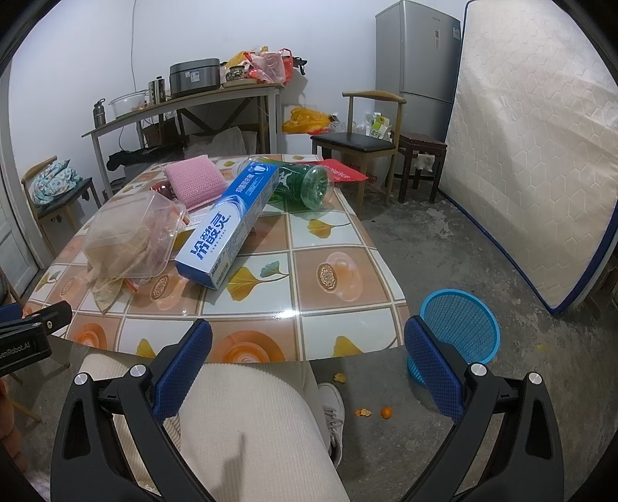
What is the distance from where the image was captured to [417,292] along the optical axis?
2.864 feet

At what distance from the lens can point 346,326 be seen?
22.2cm

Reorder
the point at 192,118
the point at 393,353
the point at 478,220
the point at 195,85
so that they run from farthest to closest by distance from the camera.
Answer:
the point at 192,118, the point at 478,220, the point at 195,85, the point at 393,353

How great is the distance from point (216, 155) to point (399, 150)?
1193 mm

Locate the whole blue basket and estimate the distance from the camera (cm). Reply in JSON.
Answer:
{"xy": [460, 328], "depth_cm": 60.9}

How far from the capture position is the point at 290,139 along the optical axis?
176.0cm

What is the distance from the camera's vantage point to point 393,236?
1175 millimetres

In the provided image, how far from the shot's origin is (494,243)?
1134mm

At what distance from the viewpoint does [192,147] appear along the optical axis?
1315mm

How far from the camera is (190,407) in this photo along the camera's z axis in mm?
162

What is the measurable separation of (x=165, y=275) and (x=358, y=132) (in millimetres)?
1596

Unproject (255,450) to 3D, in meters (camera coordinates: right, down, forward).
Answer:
(-0.039, 0.150, 0.135)

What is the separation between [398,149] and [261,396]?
1.41 m

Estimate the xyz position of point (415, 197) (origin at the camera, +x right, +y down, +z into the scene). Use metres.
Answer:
(0.787, -0.414, 1.563)

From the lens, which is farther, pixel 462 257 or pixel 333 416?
pixel 462 257

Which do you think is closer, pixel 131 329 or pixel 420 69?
pixel 131 329

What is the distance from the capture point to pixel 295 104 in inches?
78.68

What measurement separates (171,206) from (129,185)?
50.5 centimetres
